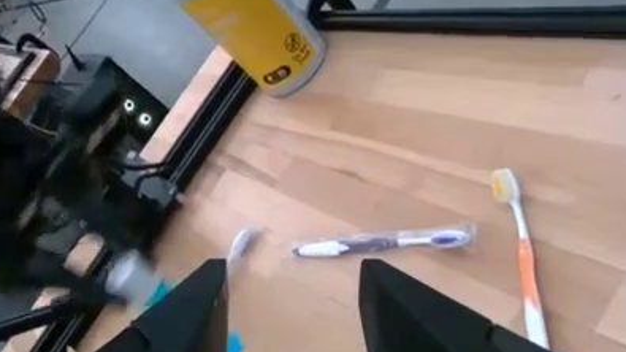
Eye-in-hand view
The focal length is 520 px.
Q1. Estimate how far from the lens point (105, 114) is. In m, please. No need to be exact. Digits only.
A1. 0.31

Q2. Looking at this photo, what's the depth of point (92, 259) in m? No need to be exact. Digits only.
A2. 0.74

Q3. What's the straight distance from point (382, 99) over to point (105, 114) in m? No need to be exact. Digits only.
A3. 0.35

Q4. Please tell me the depth of point (270, 3) as seen from the camera. In m, please. No need to be exact. Digits only.
A4. 0.62

Q5. How far is point (209, 107) from me, looking through this camera in m? No need to be exact. Digits only.
A5. 0.77

Q6. Need to know how much deeper point (382, 99) is than point (501, 335). In m, please. No need to be exact. Digits only.
A6. 0.51

Q7. Estimate the true distance between point (270, 3) and point (501, 335). In m, please. No need to be exact. Digits only.
A7. 0.59

